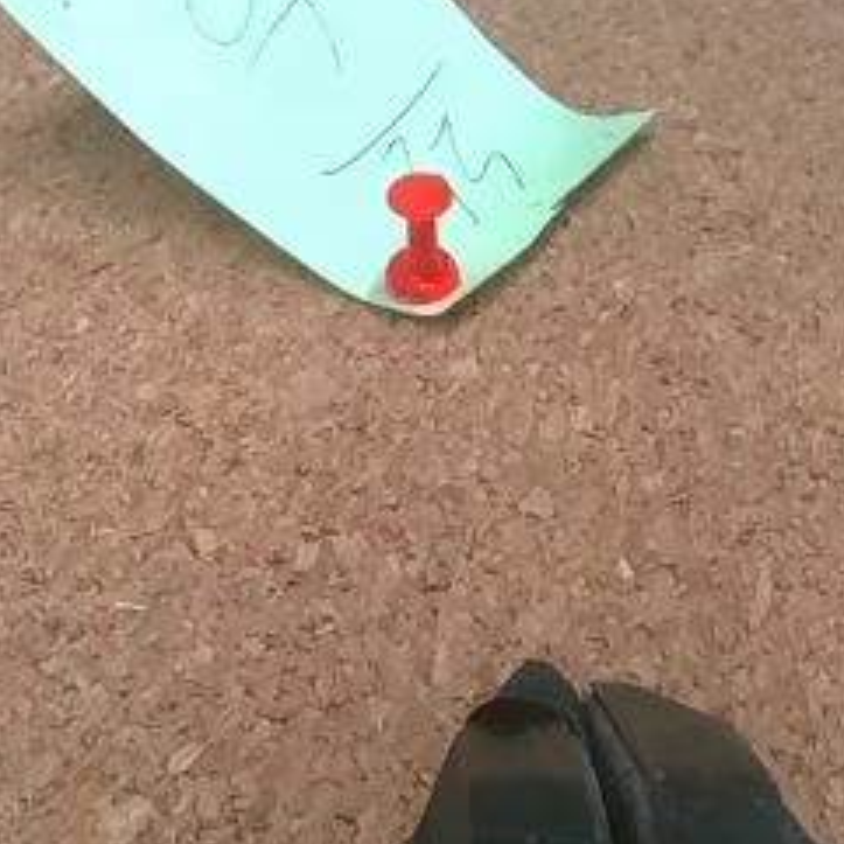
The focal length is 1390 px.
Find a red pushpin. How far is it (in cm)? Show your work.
Location: (425, 274)
Endpoints: (423, 173), (423, 302)
Span in pixels = 302 - 173 = 129 px
Real span ~ 1.4 cm
Distance from the camera = focal length * real span / span in pixels = 1390 * 1.4 / 129 = 15.1 cm
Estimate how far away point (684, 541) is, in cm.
12.8
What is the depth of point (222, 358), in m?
0.147
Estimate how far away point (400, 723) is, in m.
0.113
